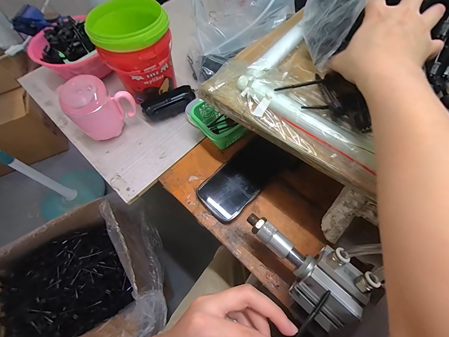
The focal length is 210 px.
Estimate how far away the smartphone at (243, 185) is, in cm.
36.4
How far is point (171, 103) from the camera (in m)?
0.442
